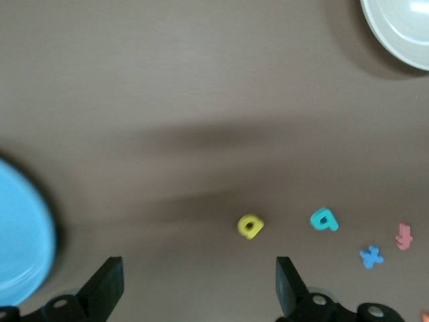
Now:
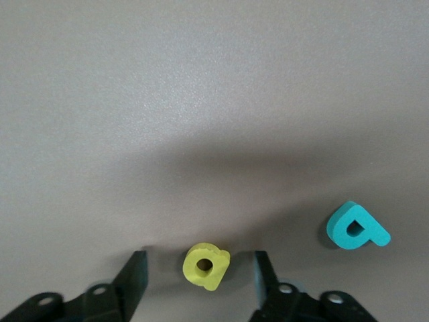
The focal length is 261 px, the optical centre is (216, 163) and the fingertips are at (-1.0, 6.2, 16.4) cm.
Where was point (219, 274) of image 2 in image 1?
[256, 231]
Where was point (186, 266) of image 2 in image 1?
[241, 223]
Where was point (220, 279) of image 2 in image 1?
[256, 233]
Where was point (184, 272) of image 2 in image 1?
[237, 227]
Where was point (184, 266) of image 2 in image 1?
[238, 224]
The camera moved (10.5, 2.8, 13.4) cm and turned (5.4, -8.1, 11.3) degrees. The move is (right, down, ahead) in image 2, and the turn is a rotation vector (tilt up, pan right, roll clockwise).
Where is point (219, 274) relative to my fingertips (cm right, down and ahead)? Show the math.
Match in image 1: (256, 231)
Lens distortion: small
With the camera's turn undone = (256, 231) rotated by (-5.4, 8.1, -11.3) degrees = (313, 247)
Parallax in x = 313 − 219 = 94 px
Pixels from centre = 313 − 216 = 97 px
Depth = (focal length × move right − pixels from centre × move ahead) / parallax = (261 × 10.5 − 97 × 13.4) / 94 = (2740.5 − 1299.8) / 94 = 1440.7 / 94 = 15.3 cm
Right of the camera = (x − centre x) × depth / focal length = (219 − 216) × 15.3 / 261 = 0.2 cm
Down from the camera = (y − centre y) × depth / focal length = (274 − 163) × 15.3 / 261 = 6.5 cm
Offset = (right, down, depth) − fingertips = (0.2, 6.5, 15.3) − (-1.0, 6.2, 16.4) = (1.2, 0.3, -1.1) cm
Is that point where the fingertips would close? yes
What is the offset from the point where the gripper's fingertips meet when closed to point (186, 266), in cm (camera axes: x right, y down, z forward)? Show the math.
Match in image 1: (241, 223)
Lens distortion: small
With the camera's turn undone = (241, 223) rotated by (-5.4, 8.1, -11.3) degrees = (295, 241)
Parallax in x = 295 − 186 = 109 px
Pixels from centre = 295 − 216 = 79 px
Depth = (focal length × move right − pixels from centre × move ahead) / parallax = (261 × 10.5 − 79 × 13.4) / 109 = (2740.5 − 1058.6) / 109 = 1681.9 / 109 = 15.4 cm
Right of the camera = (x − centre x) × depth / focal length = (186 − 216) × 15.4 / 261 = -1.8 cm
Down from the camera = (y − centre y) × depth / focal length = (266 − 163) × 15.4 / 261 = 6.1 cm
Offset = (right, down, depth) − fingertips = (-1.8, 6.1, 15.4) − (-1.0, 6.2, 16.4) = (-0.8, -0.1, -1.0) cm
Is that point where the fingertips would close? yes
